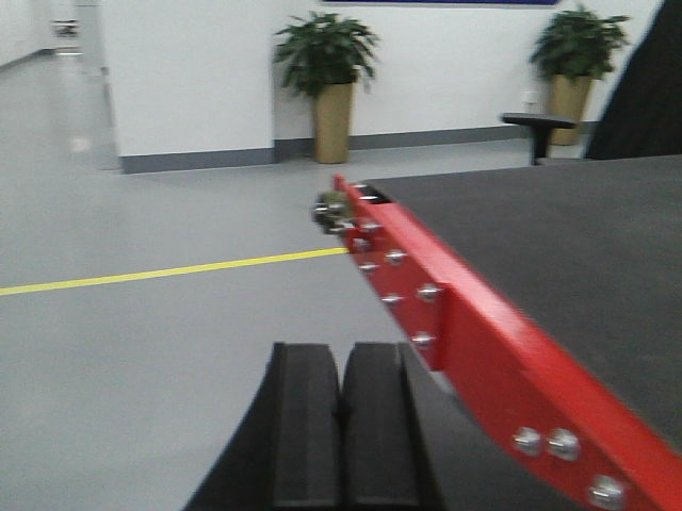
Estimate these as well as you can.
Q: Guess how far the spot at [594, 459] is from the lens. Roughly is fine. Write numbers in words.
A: Thirty-one centimetres.
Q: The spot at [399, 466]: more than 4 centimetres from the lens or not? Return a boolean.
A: True
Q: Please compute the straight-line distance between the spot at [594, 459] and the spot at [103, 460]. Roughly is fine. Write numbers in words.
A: One hundred twenty-two centimetres.
